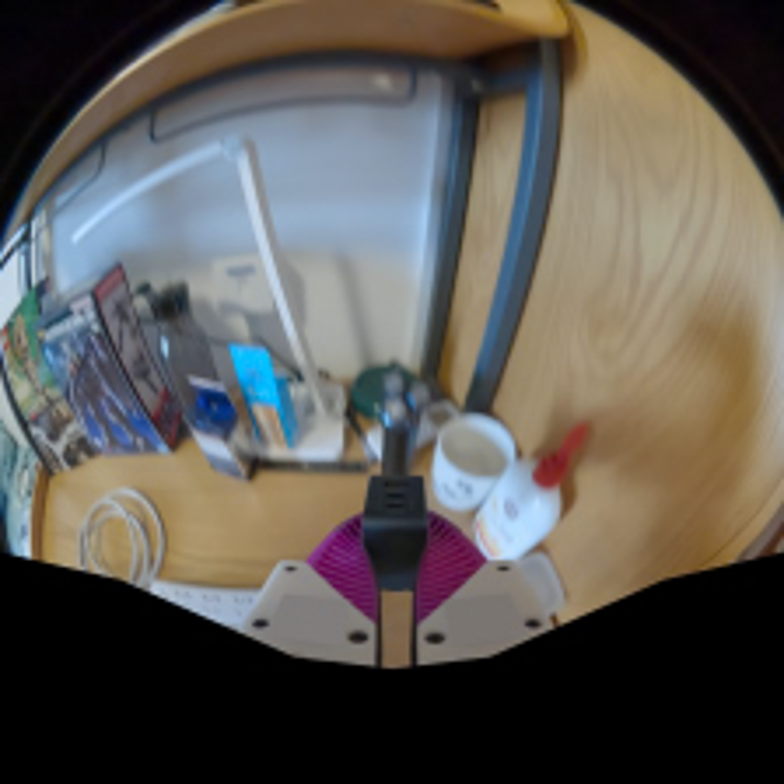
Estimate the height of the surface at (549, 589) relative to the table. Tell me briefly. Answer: Measured up from the table, the surface at (549, 589) is at 4.0 centimetres.
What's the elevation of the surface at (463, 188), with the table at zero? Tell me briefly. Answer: Measured up from the table, the surface at (463, 188) is at 34.5 centimetres.
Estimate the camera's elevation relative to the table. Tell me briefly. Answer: The camera is 36.1 centimetres above the table.
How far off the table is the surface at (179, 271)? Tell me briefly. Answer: Relative to the table, the height of the surface at (179, 271) is 23.8 centimetres.
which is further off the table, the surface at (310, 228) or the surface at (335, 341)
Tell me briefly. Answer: Of the surface at (310, 228) and the surface at (335, 341), the surface at (310, 228) is higher.
